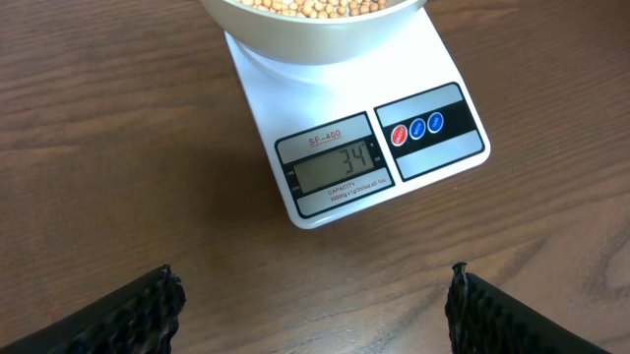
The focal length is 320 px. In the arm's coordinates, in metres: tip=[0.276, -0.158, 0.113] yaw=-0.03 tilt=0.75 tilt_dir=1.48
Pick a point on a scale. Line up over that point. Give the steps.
Scale: at (370, 128)
Spot straight below the gripper: (303, 282)
Gap right in the picture ≈ 0.043 m
Gap up in the picture ≈ 0.102 m
Picture right, in the arm's axes = (cos(yaw), sin(yaw)) = (cos(-0.03), sin(-0.03)) = (1.000, -0.030)
Picture up, in the arm's axes = (-sin(yaw), cos(yaw)) = (0.030, 1.000)
Move = gap right × picture right + gap up × picture up = 0.043 × (1.000, -0.030) + 0.102 × (0.030, 1.000) = (0.046, 0.101) m
New position = tip + move = (0.276, -0.158) + (0.046, 0.101) = (0.322, -0.057) m
Distance to move = √(0.046² + 0.101²) = 0.111 m
Lined up before the move (within 0.02 m)? 0.111 ≥ 0.02, so no
